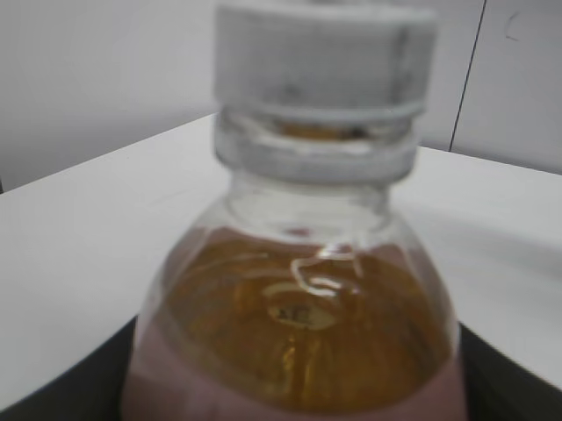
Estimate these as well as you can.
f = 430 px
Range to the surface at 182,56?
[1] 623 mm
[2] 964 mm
[1] 623 mm

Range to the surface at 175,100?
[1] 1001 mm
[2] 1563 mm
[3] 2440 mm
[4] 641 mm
[4] 641 mm

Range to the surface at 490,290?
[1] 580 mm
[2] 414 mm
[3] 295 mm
[3] 295 mm

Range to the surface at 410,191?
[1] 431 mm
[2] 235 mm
[1] 431 mm

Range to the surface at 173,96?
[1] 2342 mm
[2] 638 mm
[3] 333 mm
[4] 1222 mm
[2] 638 mm

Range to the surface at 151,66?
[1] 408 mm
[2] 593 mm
[2] 593 mm

